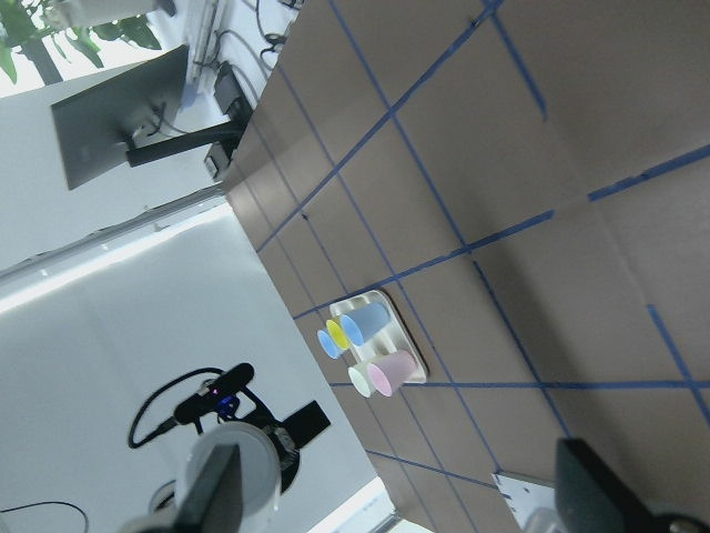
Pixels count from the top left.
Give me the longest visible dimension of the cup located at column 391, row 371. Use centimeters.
9.7 cm

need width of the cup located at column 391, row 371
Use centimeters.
6.5 cm

